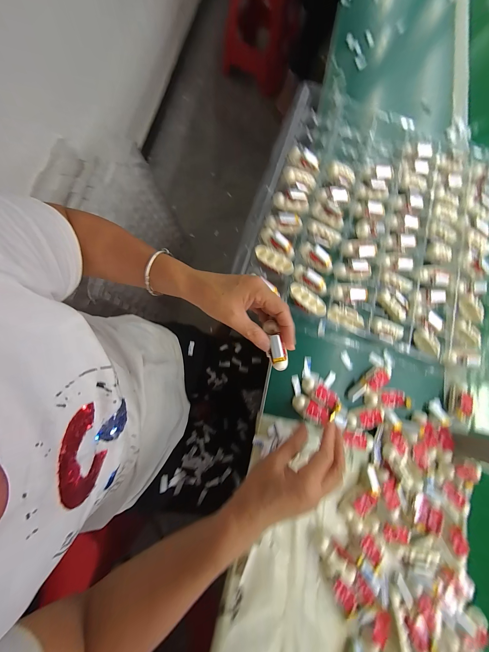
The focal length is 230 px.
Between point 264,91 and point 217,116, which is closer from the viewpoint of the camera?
point 264,91

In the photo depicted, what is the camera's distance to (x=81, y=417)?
0.780 ft

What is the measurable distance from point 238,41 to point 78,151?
1302 mm

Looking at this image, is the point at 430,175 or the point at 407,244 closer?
the point at 407,244

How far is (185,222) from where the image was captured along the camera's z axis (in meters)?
1.141

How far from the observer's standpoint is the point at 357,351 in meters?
0.384

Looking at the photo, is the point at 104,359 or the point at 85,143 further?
the point at 85,143

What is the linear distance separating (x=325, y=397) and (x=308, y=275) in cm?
19.4

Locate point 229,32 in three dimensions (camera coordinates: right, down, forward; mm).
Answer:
(-86, -1652, 1298)

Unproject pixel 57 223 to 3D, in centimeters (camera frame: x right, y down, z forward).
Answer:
(-21.5, -11.8, 26.5)

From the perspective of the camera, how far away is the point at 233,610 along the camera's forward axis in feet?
0.969

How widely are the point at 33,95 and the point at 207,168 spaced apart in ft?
2.499

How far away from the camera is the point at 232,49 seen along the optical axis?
1.355m

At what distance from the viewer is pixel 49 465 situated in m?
0.198

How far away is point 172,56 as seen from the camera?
116.1cm

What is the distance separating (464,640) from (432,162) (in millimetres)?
741

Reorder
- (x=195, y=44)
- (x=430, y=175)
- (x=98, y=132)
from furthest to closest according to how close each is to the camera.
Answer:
(x=195, y=44), (x=98, y=132), (x=430, y=175)

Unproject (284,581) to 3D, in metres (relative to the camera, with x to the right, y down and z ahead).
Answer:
(0.053, 0.339, 0.306)

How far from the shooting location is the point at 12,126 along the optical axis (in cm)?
65.4

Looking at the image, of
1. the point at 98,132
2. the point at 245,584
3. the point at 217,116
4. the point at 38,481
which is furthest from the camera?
the point at 217,116

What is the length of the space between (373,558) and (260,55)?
2167mm

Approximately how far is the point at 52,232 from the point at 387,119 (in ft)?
1.995

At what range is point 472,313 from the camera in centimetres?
39.1
